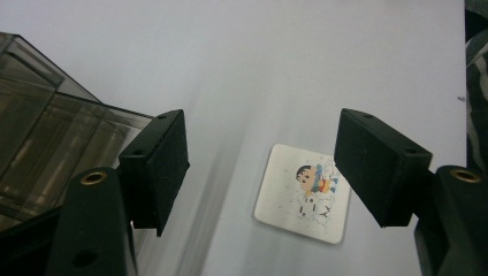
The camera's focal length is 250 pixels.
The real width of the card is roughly 5.9 centimetres.
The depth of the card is 17.2 centimetres.
